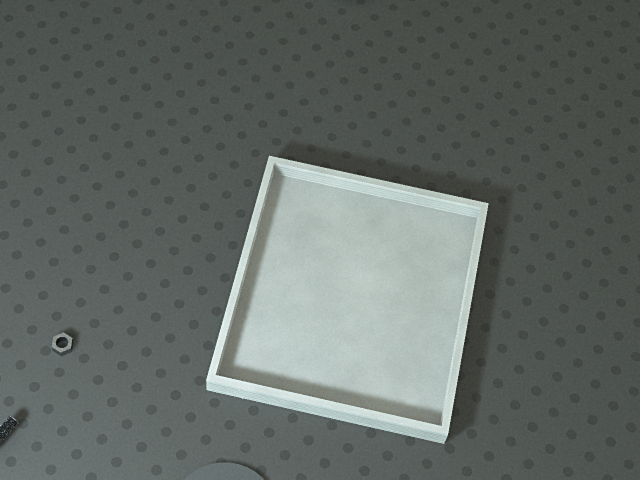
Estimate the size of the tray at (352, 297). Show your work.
Actual size ≈ 20.2 cm
Edge pixels: (236, 272), (467, 323)
Size in the image = √((467 - 236)² + (323 - 272)²) = 237 px
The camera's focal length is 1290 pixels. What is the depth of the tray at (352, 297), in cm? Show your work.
Distance = focal length × actual size / size in the image = 1290 × 20.2 / 237 = 109.9 cm
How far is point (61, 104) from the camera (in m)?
1.199
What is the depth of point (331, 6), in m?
1.275
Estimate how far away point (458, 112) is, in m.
1.223
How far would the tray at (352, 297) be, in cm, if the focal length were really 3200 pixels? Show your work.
Distance = focal length × actual size / size in the image = 3200 × 20.2 / 237 = 272.7 cm
